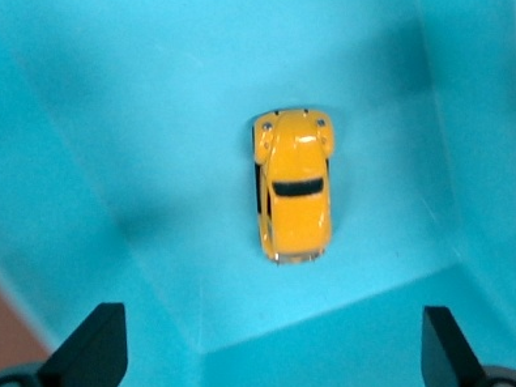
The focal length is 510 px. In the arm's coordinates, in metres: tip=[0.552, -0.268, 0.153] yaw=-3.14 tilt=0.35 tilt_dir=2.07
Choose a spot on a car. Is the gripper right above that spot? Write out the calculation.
Car: pixel (293, 139)
Spot straight below the gripper: (245, 118)
Offset right in the picture ≈ 0.025 m
Offset up in the picture ≈ -0.004 m
Picture right, in the arm's axes = (cos(yaw), sin(yaw)) = (cos(-3.14), sin(-3.14)) = (-1.000, -0.002)
Picture up, in the arm's axes = (-sin(yaw), cos(yaw)) = (0.002, -1.000)
Move = offset right × picture right + offset up × picture up = 0.025 × (-1.000, -0.002) + (-0.004) × (0.002, -1.000) = (-0.025, 0.004) m
New position = tip + move = (0.552, -0.268) + (-0.025, 0.004) = (0.527, -0.264) m
Length of the move = √((-0.025)² + 0.004²) = 0.025 m
Lined up (within 0.02 m)? 0.025 ≥ 0.02, so no
